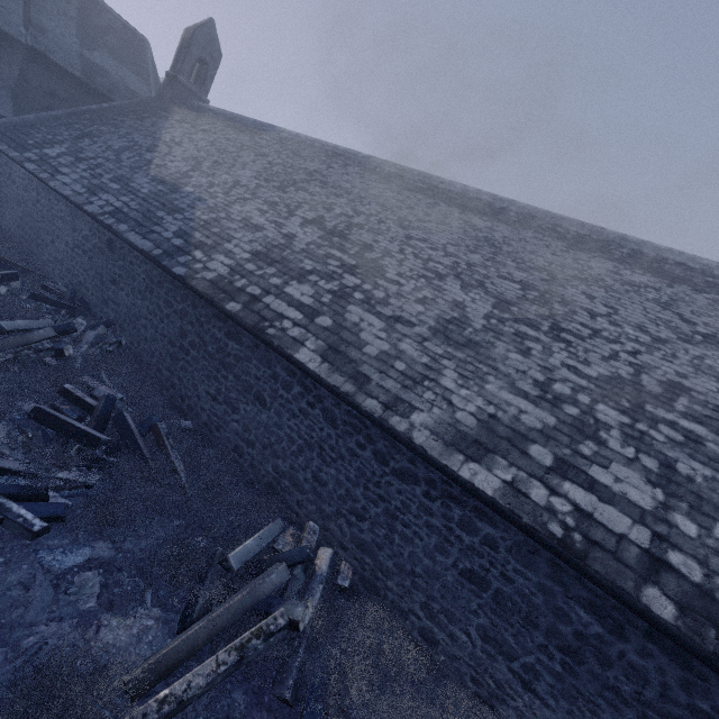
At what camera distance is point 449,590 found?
518 centimetres

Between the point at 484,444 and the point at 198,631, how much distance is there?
169 inches

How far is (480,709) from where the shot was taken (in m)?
4.81

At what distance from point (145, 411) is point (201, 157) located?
35.0 ft

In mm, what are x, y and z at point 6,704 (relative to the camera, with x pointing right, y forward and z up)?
(-2793, 2842, -2731)

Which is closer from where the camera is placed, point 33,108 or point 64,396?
point 64,396

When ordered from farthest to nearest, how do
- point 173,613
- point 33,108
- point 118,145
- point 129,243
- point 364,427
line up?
1. point 33,108
2. point 118,145
3. point 129,243
4. point 364,427
5. point 173,613

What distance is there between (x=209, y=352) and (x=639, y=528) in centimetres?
796

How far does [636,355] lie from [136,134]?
19353 mm

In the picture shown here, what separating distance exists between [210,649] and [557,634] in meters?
4.24

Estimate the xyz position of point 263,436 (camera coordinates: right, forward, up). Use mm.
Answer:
(-1872, 7008, -1500)

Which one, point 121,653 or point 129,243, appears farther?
point 129,243

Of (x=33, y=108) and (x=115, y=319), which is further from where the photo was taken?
(x=33, y=108)

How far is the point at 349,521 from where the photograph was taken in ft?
19.7

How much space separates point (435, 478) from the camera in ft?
17.7

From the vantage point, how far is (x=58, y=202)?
11695 millimetres

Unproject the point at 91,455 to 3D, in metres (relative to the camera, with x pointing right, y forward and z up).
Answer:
(-4.20, 5.63, -1.50)

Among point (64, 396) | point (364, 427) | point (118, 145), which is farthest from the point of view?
point (118, 145)

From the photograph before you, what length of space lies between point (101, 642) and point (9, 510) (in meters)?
2.05

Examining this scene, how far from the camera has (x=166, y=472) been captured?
598 cm

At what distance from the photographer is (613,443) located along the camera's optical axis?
542 cm

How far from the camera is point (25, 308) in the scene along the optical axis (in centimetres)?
890

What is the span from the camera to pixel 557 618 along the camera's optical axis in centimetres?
455
